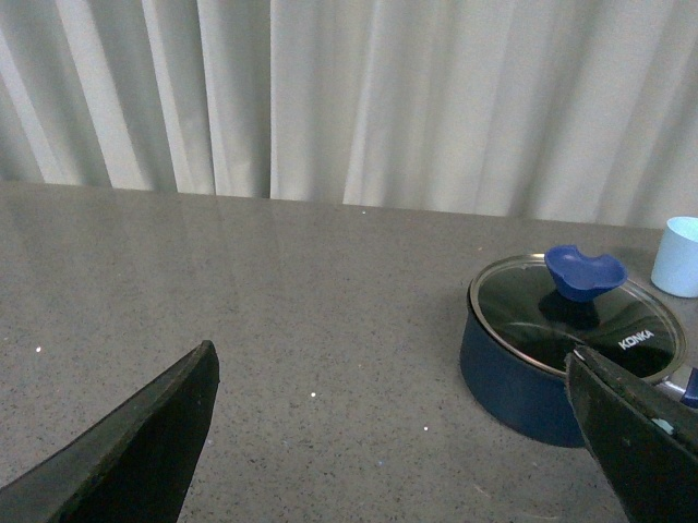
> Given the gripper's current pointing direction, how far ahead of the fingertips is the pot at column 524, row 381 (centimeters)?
16.4 cm
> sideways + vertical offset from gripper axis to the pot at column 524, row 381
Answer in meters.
Right: 0.125 m, down: 0.170 m
